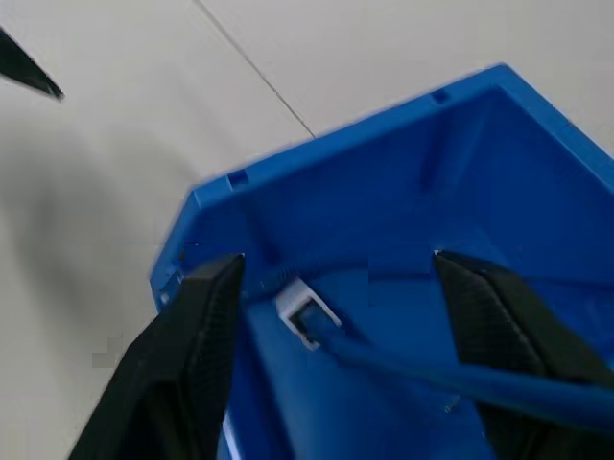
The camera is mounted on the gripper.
Q: For this image, determine the depth of the spot at pixel x=556, y=142.
A: Maybe 5.8 inches.
Q: Measure the spot at pixel x=181, y=285 to the spot at pixel x=486, y=349, straight line.
A: Estimated: 2.5 inches.
Q: What's the camera's distance to the spot at pixel x=181, y=285?
A: Estimated at 3.1 inches.
Q: i need the depth for the spot at pixel x=552, y=147
A: Depth: 5.9 inches.
Q: How far back from the lens is the spot at pixel x=384, y=438?
A: Estimated at 7.1 inches.
Q: What's the straight distance from the spot at pixel x=552, y=147 over to the spot at pixel x=384, y=438?
A: Roughly 5.9 inches.
Q: Report the depth value at the spot at pixel x=287, y=176.
A: It's about 6.0 inches away.
